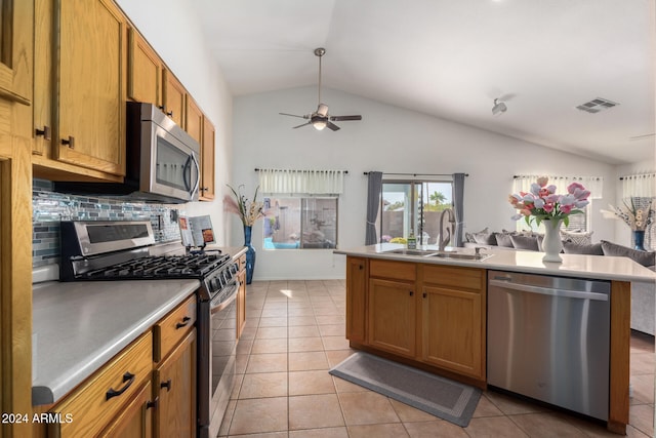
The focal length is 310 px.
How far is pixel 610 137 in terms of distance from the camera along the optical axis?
512 centimetres

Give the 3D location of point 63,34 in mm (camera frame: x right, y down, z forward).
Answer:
(-922, -642, 1073)

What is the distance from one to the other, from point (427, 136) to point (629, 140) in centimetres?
317

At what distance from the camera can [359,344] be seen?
8.99 feet

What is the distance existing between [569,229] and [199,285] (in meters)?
7.38

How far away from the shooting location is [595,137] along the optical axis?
525 cm

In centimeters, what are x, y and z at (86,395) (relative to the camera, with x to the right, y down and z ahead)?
(-55, 41, 71)

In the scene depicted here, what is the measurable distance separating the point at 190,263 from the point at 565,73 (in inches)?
175

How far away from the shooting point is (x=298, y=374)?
233 cm

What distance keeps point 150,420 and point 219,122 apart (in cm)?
418

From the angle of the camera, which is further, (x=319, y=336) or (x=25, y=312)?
(x=319, y=336)

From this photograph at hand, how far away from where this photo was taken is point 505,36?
3.19 metres

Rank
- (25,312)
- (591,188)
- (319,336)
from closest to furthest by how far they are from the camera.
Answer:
(25,312), (319,336), (591,188)

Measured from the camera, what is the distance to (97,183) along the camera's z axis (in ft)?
5.10

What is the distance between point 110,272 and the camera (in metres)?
1.56

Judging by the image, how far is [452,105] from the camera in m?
5.19

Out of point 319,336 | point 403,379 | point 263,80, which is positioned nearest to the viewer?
point 403,379

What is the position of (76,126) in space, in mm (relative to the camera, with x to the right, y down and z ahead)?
(-932, -342, 1143)

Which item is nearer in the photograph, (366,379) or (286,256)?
(366,379)

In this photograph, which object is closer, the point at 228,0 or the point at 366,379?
the point at 366,379

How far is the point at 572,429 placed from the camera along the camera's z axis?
1.75 m

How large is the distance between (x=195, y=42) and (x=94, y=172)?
260 cm

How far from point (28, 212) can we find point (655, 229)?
8.11 metres
